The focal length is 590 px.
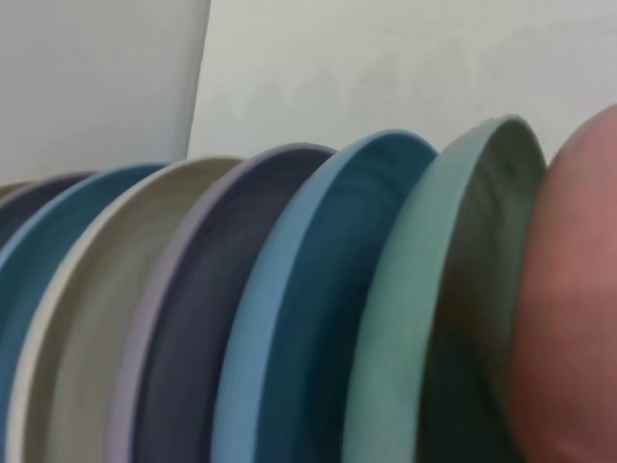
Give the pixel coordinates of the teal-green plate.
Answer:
(439, 309)

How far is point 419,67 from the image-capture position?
355 mm

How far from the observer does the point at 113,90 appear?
0.368 meters

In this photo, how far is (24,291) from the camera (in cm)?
20.7

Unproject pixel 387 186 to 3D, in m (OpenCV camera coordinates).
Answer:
(0.024, -0.018, 0.200)

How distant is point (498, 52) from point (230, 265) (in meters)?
0.227

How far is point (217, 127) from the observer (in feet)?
1.355

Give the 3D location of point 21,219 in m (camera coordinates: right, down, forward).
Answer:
(-0.113, -0.007, 0.230)

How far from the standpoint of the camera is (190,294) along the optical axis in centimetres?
17.1

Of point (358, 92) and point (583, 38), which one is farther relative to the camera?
point (358, 92)

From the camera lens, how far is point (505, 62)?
33.2 cm

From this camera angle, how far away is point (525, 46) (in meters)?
0.328

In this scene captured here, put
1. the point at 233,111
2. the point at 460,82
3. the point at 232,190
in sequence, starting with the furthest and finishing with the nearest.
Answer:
1. the point at 233,111
2. the point at 460,82
3. the point at 232,190

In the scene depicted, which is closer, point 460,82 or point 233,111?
point 460,82

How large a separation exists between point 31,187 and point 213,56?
218mm

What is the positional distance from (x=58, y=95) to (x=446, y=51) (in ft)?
0.736

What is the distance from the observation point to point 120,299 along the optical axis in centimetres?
20.6

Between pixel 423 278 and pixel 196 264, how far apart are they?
0.071 m
